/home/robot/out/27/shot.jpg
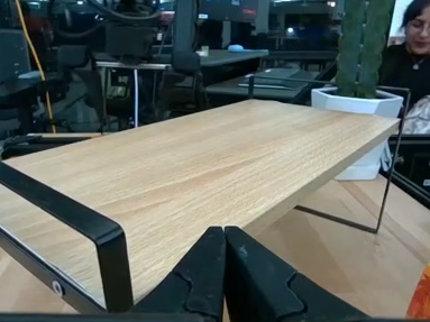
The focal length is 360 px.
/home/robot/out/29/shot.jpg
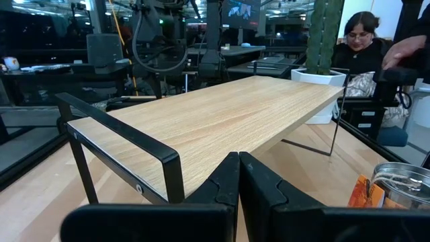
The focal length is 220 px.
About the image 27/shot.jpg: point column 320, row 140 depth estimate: 0.326 meters.
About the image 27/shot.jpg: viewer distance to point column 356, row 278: 0.383 meters.
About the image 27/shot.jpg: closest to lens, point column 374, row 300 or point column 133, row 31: Point column 374, row 300.
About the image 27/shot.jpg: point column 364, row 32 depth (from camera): 0.566 meters.
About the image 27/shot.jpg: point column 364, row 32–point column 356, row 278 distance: 0.370 meters.
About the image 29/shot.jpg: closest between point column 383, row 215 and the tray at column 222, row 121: Point column 383, row 215.
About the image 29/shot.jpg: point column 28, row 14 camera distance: 2.363 meters.
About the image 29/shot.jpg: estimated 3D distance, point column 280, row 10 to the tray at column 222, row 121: 2.730 meters.
